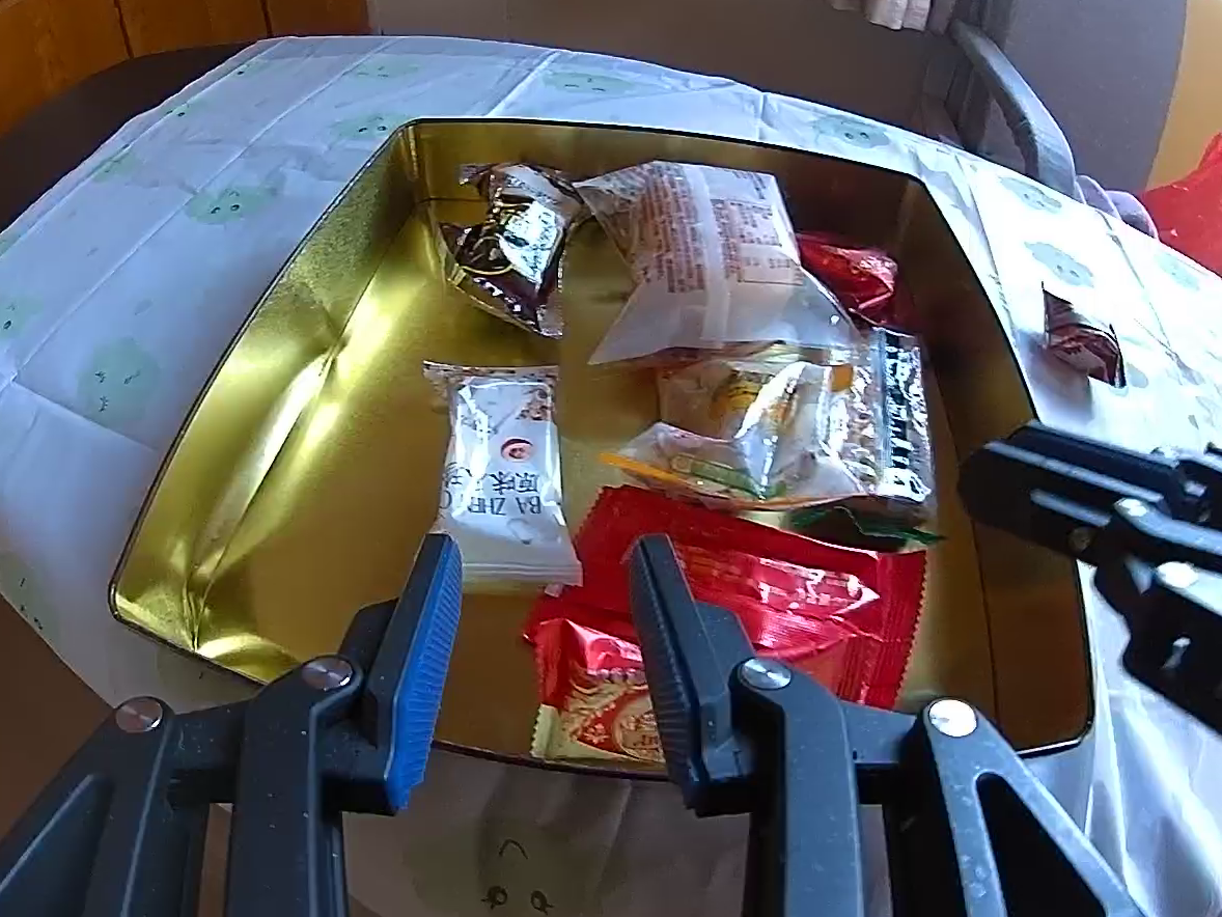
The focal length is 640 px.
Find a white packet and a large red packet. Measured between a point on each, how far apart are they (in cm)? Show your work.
White packet: at (507, 477), depth ~ 20.5 cm
Large red packet: at (777, 591), depth ~ 17.8 cm
Gap across the image ~ 8.9 cm
Depth gap = 20.5 - 17.8 = 2.7 cm
Straight-line distance = sqrt(gap across the image**2 + depth gap**2) = sqrt(8.9**2 + 2.7**2) = 9.3 cm
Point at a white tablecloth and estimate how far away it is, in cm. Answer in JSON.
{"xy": [72, 239], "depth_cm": 35.6}
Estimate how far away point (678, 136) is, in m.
0.295
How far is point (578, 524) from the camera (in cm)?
21.5
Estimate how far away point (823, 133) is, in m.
0.419
